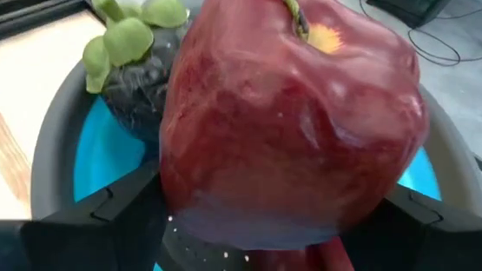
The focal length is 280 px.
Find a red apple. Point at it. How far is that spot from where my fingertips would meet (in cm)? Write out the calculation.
Where the fingertips would meet: at (250, 165), depth: about 10.9 cm
Red apple: at (292, 107), depth: about 5.8 cm
Forward = object depth - fingertip depth = 5.8 - 10.9 = -5.1 cm
Right of the fingertips: about 0.4 cm
Down from the fingertips: about -2.1 cm
Straight-line distance = sqrt(forward^2 + right^2 + down^2) = sqrt((-5.1)^2 + 0.4^2 + (-2.1)^2) = 5.5 cm
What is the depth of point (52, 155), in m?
0.110
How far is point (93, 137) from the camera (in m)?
0.136
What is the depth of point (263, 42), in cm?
6.3
